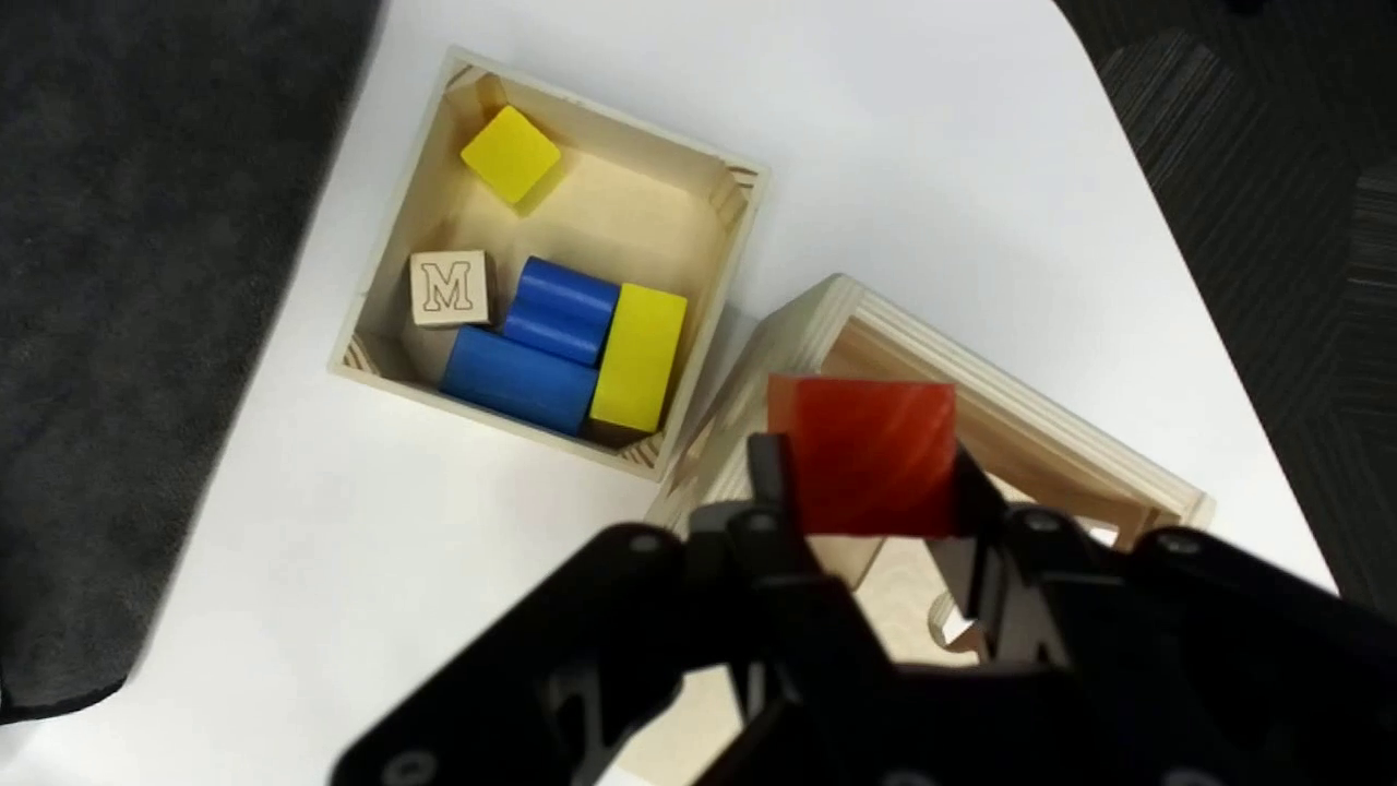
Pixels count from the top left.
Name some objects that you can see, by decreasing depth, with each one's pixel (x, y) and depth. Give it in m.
- wooden box: [628, 199], 0.370 m
- yellow block: [637, 359], 0.338 m
- yellow block: [511, 155], 0.334 m
- blue block: [496, 372], 0.331 m
- wooden letter block: [446, 288], 0.330 m
- blue block: [546, 285], 0.329 m
- blue block: [527, 322], 0.329 m
- wooden box: [1033, 448], 0.268 m

